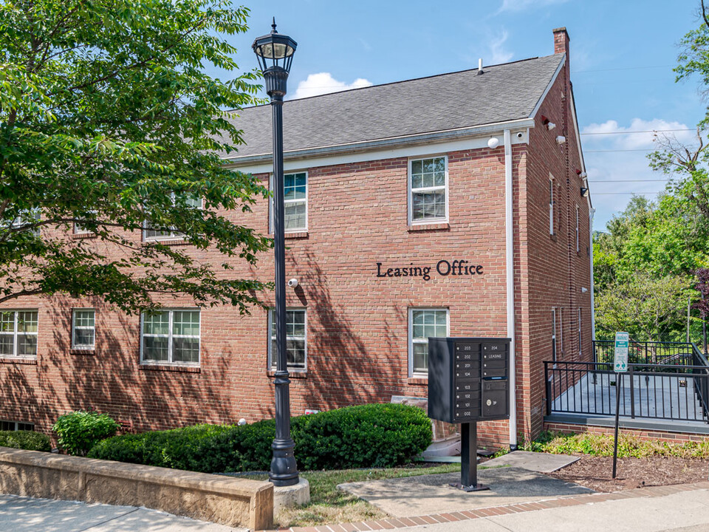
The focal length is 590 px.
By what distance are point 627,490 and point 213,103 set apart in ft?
28.3

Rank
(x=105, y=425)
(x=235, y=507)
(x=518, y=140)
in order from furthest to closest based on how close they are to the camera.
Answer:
1. (x=105, y=425)
2. (x=518, y=140)
3. (x=235, y=507)

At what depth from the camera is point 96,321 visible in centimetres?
1540

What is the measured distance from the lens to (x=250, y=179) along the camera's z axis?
10454 mm

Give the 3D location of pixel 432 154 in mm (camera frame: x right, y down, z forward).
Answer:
(1602, -2286, 12053)

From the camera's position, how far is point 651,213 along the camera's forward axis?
4418cm

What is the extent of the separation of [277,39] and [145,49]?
3.50 m

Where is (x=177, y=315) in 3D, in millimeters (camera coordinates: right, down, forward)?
(-4423, 1246, 14632)

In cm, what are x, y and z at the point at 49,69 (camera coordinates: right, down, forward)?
(-479, -310, 920)

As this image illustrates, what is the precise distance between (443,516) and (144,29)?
27.3 ft

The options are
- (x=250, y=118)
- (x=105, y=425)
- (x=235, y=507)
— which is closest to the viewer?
(x=235, y=507)

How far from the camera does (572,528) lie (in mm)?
6091

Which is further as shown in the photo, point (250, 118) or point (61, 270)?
point (250, 118)

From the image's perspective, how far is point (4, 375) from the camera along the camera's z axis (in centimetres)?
1677

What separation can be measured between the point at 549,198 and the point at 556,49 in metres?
5.67

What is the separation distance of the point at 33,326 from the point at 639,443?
15556 mm

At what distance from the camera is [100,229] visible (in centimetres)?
1525

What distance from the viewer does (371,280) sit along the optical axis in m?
12.5

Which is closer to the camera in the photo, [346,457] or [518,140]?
[346,457]

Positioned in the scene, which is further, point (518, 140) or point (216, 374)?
point (216, 374)

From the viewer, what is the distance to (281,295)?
7063mm

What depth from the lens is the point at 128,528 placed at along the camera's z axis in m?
5.92

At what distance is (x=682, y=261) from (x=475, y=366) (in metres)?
34.1
